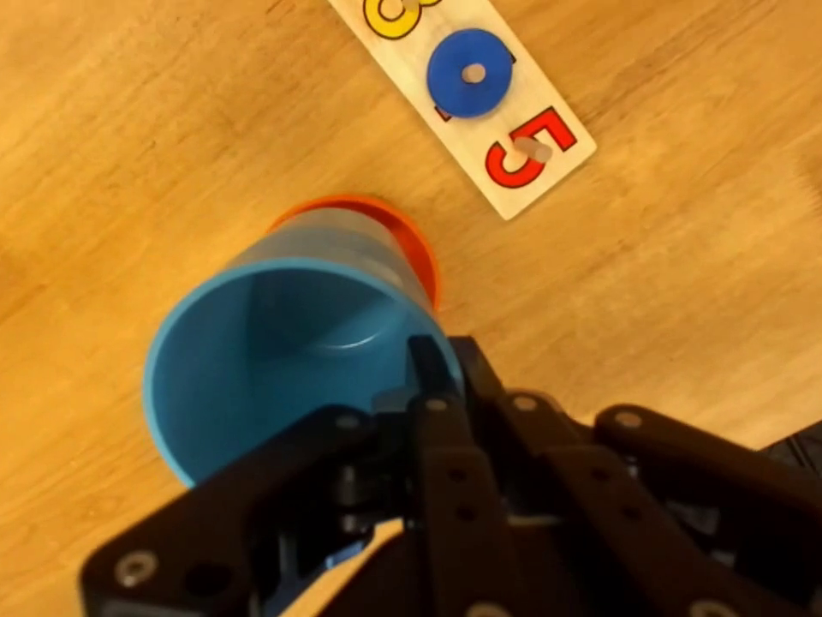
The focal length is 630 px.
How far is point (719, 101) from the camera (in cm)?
29.7
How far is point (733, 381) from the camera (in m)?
0.340
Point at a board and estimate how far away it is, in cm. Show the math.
Position in the image: (402, 28)
Opposite edges: (419, 111), (515, 34)
Size in the image = sqrt((515 - 419)^2 + (111 - 34)^2) = 123 px
Real size ≈ 5.4 cm
Depth = focal length * real size / size in the image = 630 * 5.4 / 123 = 27.7 cm
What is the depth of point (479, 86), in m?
0.284
